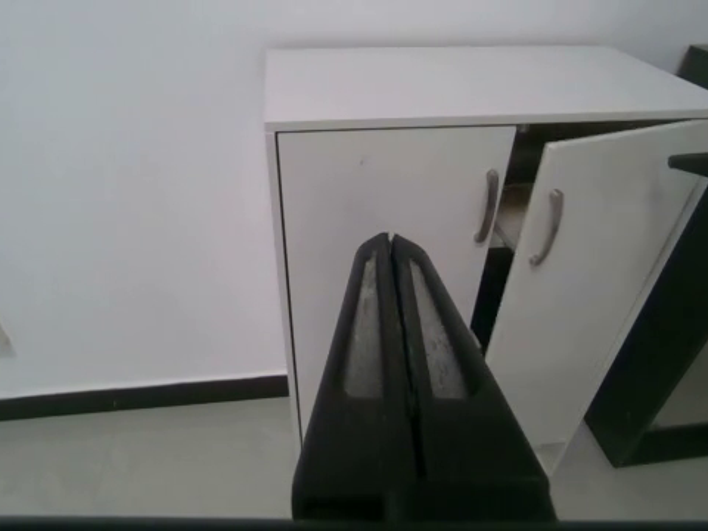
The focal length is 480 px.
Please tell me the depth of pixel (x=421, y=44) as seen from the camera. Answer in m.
Its depth is about 0.68m.
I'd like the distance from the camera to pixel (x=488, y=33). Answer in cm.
The depth is 67cm.
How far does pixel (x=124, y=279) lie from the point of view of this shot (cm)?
Estimated at 83cm.
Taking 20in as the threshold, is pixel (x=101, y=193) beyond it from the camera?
Yes
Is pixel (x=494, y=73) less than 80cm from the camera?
Yes
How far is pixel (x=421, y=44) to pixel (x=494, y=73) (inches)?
Looks like 6in.
